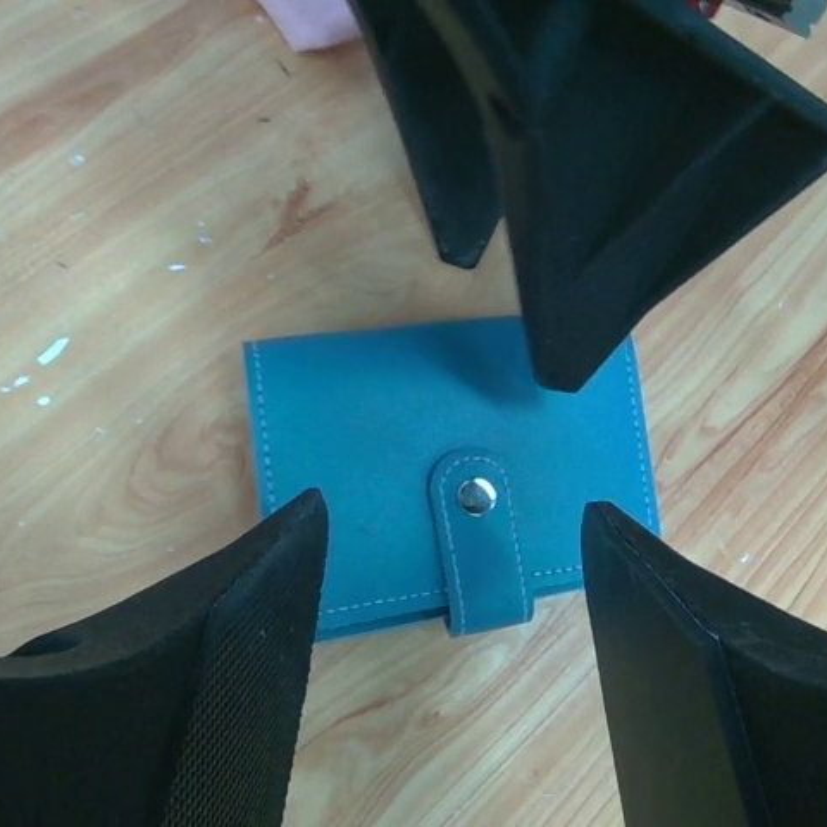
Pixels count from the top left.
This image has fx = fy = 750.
- camera depth of the teal-blue leather card holder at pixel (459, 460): 18.6 cm.
